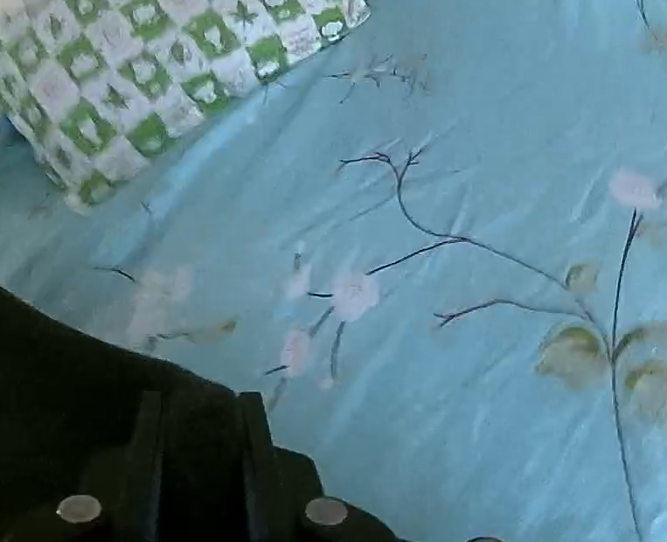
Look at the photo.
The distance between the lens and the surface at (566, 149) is 29.9cm.
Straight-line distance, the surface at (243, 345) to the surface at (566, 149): 22.0cm.
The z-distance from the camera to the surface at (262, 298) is 29.0cm.
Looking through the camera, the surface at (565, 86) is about 33.1cm away.
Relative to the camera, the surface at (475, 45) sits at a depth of 38.7cm.
